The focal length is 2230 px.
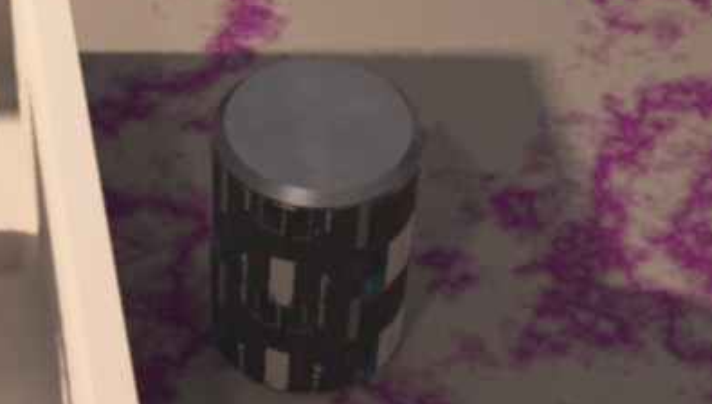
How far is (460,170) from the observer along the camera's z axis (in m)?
0.930

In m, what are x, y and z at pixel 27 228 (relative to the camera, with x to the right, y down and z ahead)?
(-0.129, 0.010, 0.888)

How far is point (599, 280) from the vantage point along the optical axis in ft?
2.927

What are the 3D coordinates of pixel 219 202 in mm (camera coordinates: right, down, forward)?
(-48, 0, 795)

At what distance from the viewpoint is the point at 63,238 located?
27.20 inches

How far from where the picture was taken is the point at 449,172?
929 millimetres

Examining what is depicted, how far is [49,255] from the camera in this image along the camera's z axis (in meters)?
0.804

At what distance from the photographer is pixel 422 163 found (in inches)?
36.66

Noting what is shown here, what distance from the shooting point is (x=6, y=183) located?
2.968 ft

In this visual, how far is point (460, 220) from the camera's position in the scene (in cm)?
91.0

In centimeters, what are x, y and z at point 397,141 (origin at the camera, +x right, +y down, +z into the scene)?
(1.5, -2.1, 78.3)

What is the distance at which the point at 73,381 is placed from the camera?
0.732 meters
